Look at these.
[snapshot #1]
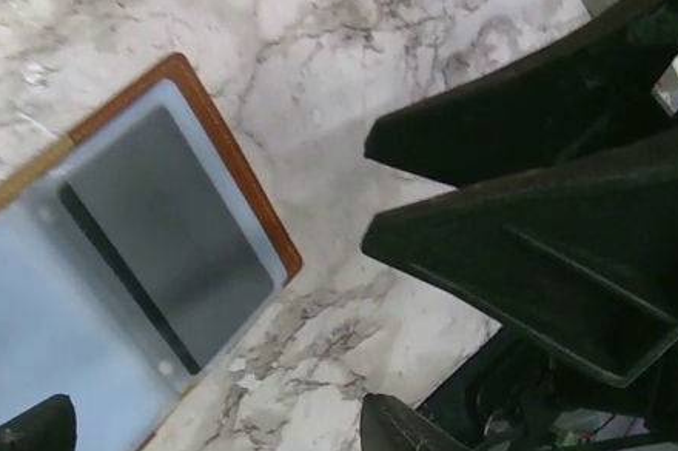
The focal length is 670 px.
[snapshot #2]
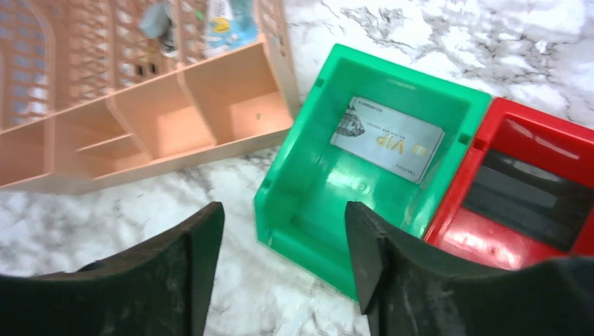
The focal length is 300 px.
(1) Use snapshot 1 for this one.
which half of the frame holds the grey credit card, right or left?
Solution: left
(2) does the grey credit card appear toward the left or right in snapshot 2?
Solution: right
